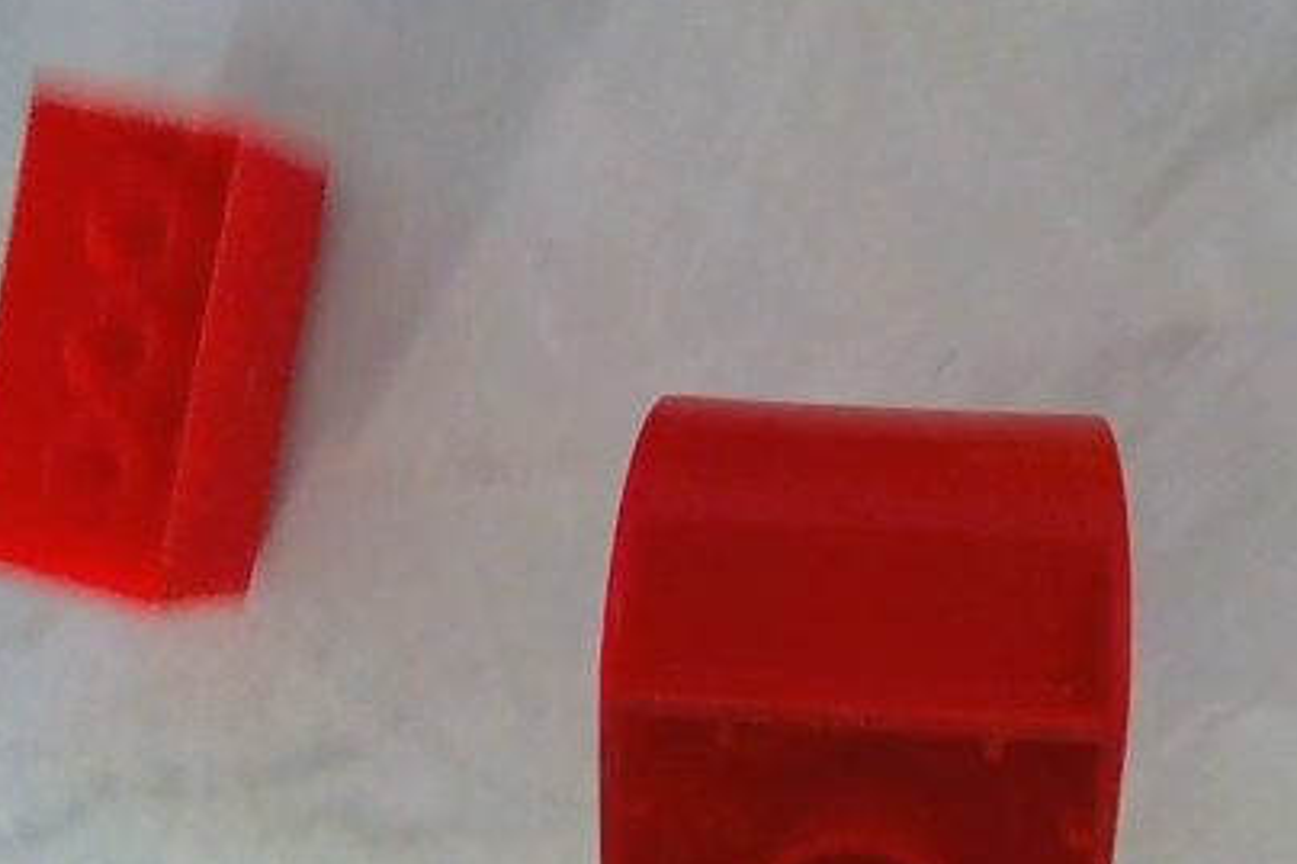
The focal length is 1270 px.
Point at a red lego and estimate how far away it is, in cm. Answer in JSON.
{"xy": [868, 656], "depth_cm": 7.5}
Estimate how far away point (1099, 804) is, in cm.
7.4
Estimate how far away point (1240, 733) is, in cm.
16.5
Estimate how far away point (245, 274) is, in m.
0.165
